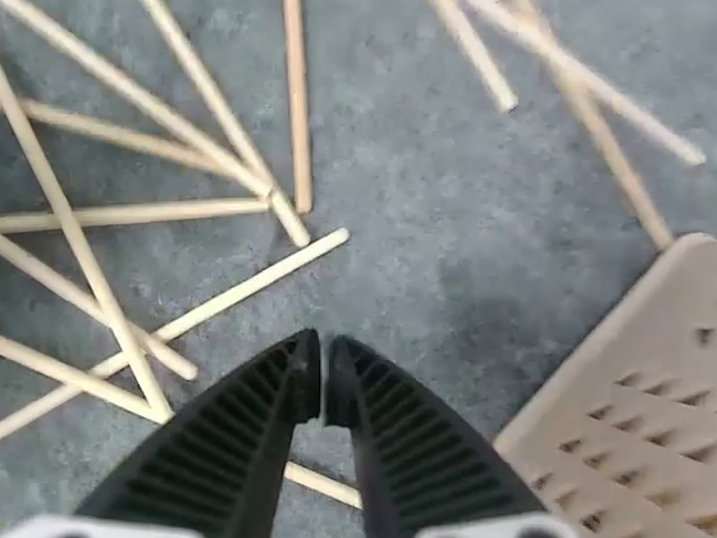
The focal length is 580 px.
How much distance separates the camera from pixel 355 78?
0.263 m

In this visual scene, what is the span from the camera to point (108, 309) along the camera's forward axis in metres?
0.231

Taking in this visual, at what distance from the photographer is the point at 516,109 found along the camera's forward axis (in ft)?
0.895

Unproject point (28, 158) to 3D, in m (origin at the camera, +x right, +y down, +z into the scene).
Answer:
(-0.133, -0.045, 0.232)

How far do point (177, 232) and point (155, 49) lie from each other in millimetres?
77

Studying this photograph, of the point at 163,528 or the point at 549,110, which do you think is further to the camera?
the point at 549,110

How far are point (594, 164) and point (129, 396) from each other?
23.0 cm

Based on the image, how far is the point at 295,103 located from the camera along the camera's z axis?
0.254 m

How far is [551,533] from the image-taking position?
7.7 cm

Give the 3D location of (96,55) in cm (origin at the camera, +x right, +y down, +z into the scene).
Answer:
(-10.8, -8.8, 23.6)

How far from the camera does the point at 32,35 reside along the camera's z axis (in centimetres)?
23.2

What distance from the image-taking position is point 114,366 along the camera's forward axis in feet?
0.749

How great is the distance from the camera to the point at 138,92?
0.778ft

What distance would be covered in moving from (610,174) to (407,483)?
231 millimetres

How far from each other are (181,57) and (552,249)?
18.5 cm

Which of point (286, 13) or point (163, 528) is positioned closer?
point (163, 528)

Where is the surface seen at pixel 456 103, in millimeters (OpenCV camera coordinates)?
(45, -77, 269)

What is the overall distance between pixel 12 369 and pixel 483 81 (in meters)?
0.234

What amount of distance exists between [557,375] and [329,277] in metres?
0.108

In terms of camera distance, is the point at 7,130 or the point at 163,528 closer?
the point at 163,528

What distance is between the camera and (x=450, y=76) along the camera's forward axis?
0.882 ft
